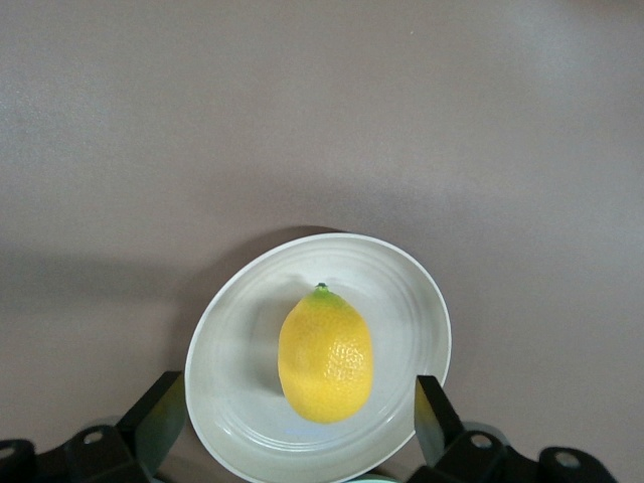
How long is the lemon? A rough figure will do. 86 millimetres.
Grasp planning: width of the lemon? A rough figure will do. 59 millimetres.
